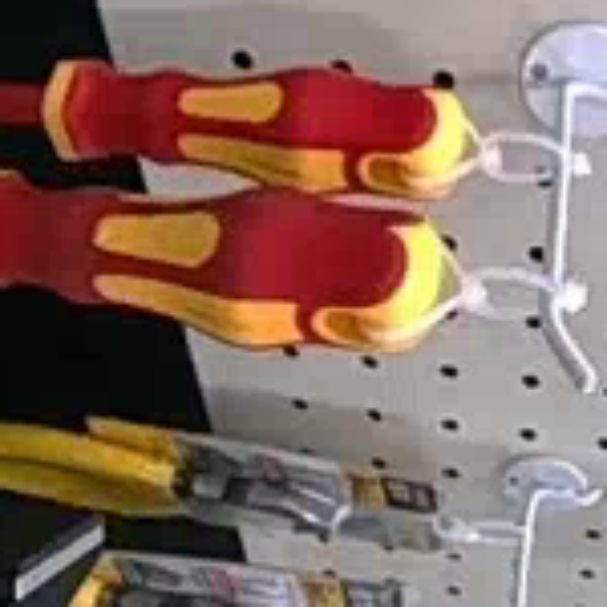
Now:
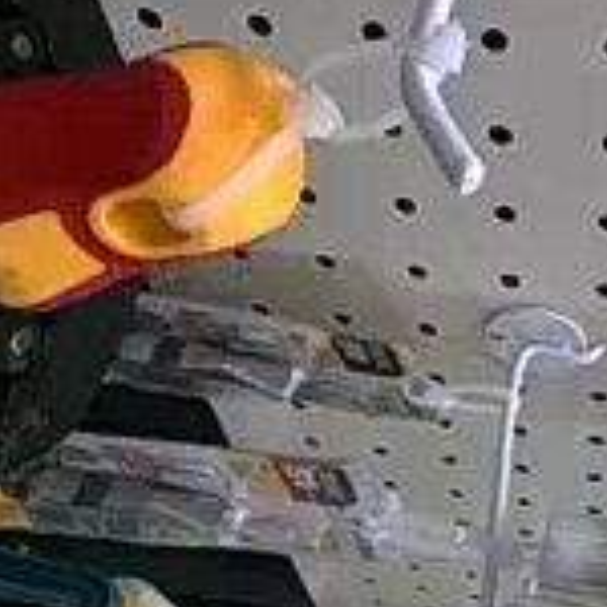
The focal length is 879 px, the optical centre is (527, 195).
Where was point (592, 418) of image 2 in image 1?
[586, 554]
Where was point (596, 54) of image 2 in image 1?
out of view
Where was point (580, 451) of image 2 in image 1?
[573, 583]
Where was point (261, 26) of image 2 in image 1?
hidden
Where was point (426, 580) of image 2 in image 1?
out of view
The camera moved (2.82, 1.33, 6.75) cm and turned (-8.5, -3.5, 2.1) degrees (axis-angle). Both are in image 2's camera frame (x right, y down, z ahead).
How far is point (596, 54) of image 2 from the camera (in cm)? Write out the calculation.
Same point in image 1: out of view, so can't triangulate
Depth ≈ 20.4 cm
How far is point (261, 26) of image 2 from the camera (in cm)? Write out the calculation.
Same point in image 1: hidden, so can't triangulate
Depth ≈ 21.7 cm
